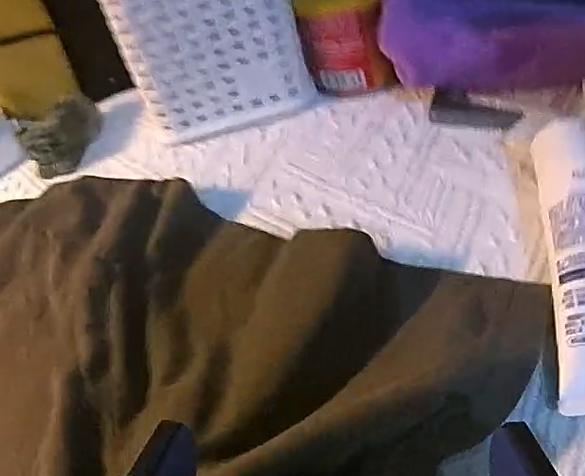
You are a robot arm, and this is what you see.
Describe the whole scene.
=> A rumpled, dark brownish-green cloth is spread over a white textured surface. Various items sit around it, including a white perforated container, a red and yellow container and something purple along the back, and a white tube with printing on the right. Two dark gripper tips poke in at the bottom edge.
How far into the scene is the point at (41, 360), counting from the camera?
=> 20.8 centimetres.
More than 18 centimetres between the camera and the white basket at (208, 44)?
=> Yep.
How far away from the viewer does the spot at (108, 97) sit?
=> 39.3 centimetres.
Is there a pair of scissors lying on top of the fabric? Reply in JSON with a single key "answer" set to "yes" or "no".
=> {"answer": "no"}
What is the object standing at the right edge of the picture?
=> It is a white tube or bottle with dark printing on it.
